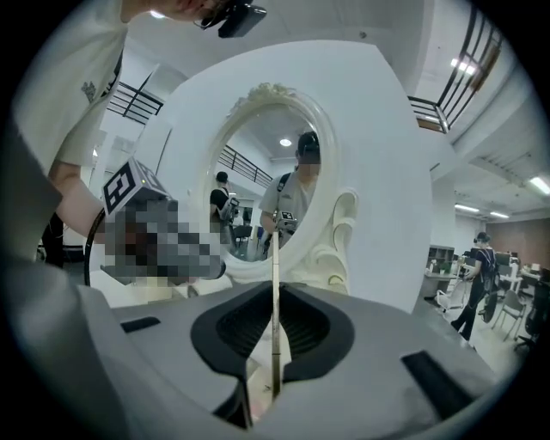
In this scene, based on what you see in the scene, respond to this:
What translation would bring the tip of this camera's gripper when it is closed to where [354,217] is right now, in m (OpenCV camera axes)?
(0.167, -0.052, 0.134)

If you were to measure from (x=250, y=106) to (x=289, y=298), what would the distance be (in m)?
0.601

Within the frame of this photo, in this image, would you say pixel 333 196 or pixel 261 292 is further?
pixel 333 196

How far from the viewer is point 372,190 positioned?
0.239 meters

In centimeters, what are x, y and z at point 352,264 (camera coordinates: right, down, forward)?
(15.8, 9.7, 23.6)

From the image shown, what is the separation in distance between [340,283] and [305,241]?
113mm

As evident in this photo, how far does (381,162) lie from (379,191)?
71 mm

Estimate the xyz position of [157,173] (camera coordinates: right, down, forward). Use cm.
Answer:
(-111.9, -41.8, 94.5)

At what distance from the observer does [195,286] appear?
0.246m

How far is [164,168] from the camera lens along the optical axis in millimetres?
842

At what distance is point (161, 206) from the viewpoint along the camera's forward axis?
145mm

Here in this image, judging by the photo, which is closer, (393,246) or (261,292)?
(261,292)

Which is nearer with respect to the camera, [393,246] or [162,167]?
[393,246]

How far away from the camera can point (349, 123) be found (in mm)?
260

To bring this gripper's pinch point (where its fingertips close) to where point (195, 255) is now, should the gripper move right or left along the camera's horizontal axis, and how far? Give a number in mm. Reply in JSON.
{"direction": "left", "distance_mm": 77}

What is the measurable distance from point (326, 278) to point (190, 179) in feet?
2.180

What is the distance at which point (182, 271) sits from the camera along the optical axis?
4.55 inches

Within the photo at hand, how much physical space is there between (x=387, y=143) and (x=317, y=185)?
0.696ft

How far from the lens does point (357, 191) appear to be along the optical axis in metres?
0.246

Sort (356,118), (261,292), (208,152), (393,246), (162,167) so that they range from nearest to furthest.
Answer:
1. (261,292)
2. (393,246)
3. (356,118)
4. (208,152)
5. (162,167)

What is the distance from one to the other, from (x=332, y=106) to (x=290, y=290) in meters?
0.426

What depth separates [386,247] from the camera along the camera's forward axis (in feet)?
0.729

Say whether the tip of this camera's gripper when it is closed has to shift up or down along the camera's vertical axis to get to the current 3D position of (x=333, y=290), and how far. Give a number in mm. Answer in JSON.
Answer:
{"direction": "down", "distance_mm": 100}

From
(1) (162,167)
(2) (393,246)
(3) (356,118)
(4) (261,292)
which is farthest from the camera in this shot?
(1) (162,167)

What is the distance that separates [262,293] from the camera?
88mm

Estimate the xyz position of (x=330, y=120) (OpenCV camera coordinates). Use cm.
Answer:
(13.7, -24.2, 26.8)

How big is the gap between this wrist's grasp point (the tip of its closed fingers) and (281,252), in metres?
0.187
